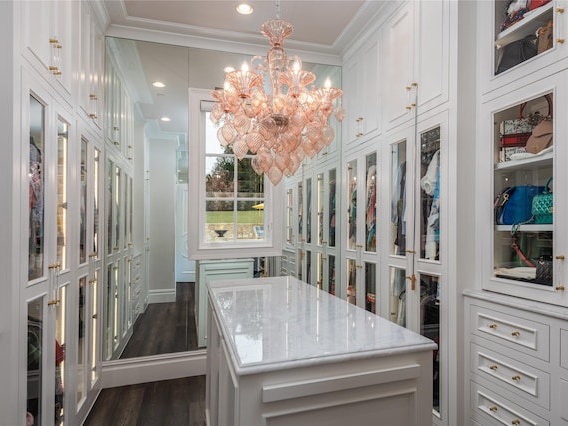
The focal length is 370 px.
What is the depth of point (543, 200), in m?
1.711
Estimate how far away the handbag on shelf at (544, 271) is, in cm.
169.0
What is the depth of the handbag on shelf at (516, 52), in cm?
186.2
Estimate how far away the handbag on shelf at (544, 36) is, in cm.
171.1
